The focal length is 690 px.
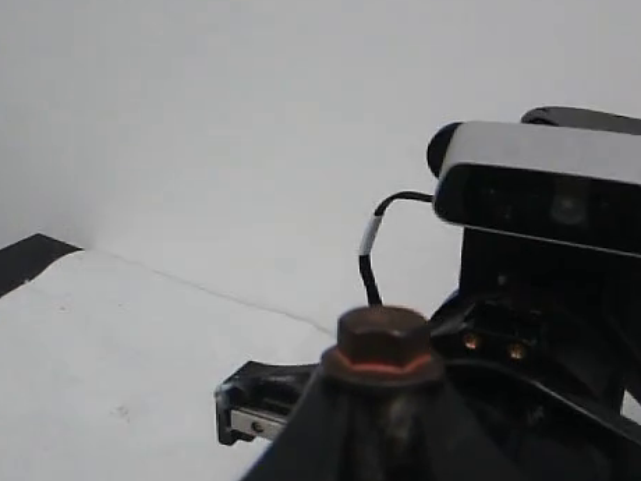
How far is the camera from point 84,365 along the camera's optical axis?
61.3 centimetres

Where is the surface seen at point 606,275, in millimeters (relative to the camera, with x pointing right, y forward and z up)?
(88, 207, -11)

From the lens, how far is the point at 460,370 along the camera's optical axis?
0.181m

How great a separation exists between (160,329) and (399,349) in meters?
0.612

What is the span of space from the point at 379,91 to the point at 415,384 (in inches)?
18.87

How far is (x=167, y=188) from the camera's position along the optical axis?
67.7cm

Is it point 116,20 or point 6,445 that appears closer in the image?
point 6,445

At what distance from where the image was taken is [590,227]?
0.605ft

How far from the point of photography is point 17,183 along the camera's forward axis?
748 millimetres

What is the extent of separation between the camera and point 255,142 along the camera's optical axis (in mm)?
619

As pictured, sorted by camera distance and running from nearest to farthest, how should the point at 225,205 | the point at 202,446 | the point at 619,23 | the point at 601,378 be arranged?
the point at 601,378
the point at 619,23
the point at 202,446
the point at 225,205

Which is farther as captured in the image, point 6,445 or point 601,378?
point 6,445

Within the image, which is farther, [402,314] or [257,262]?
[257,262]

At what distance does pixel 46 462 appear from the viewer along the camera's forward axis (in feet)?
1.676

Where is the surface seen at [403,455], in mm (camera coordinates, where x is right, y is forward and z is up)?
(12, 98, -30)

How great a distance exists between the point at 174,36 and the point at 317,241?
8.61 inches

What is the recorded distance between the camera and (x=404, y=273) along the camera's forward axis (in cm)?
63.0

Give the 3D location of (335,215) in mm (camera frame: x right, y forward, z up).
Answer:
(13, 624, 23)

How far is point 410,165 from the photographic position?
0.576 metres

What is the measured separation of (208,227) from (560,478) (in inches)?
22.08

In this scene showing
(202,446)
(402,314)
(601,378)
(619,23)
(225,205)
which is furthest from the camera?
(225,205)

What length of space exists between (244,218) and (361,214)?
0.118m

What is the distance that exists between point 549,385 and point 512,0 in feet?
1.271
